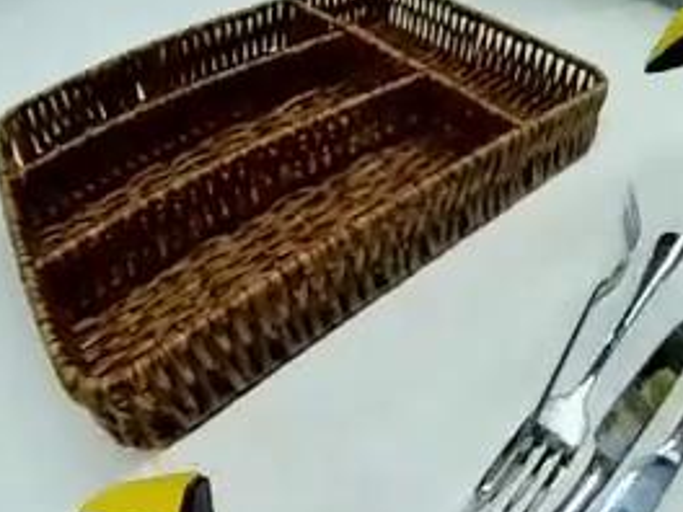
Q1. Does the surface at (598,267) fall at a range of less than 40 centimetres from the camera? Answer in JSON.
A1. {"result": true}

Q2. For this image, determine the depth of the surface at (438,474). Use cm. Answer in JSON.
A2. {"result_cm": 20.3}

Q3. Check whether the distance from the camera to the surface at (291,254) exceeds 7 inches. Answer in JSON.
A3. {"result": true}

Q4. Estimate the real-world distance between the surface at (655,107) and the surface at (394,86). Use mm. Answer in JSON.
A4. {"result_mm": 236}

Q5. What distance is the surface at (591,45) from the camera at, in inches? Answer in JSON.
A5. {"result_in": 18.1}

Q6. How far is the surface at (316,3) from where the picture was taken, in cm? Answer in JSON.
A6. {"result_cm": 43.2}

